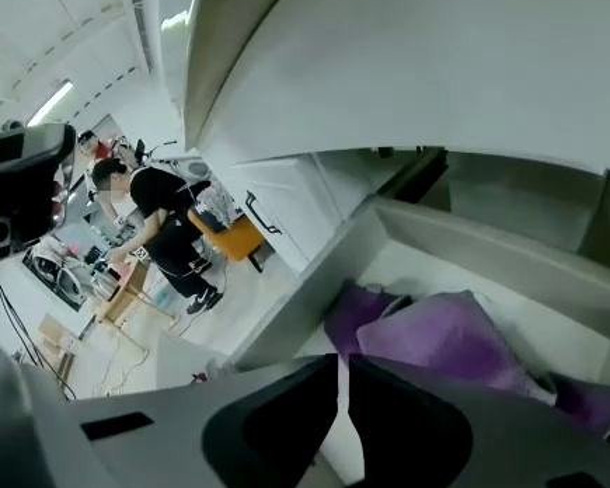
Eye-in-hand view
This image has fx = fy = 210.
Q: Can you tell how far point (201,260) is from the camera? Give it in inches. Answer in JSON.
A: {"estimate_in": 68.0}
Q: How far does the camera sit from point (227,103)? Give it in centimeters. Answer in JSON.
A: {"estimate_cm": 19.1}
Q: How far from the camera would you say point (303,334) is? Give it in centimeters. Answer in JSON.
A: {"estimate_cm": 21.2}
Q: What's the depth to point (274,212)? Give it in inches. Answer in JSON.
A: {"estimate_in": 15.9}
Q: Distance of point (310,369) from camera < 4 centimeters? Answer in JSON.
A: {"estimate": false}
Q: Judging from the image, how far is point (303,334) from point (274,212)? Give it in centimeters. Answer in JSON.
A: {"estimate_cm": 25.3}
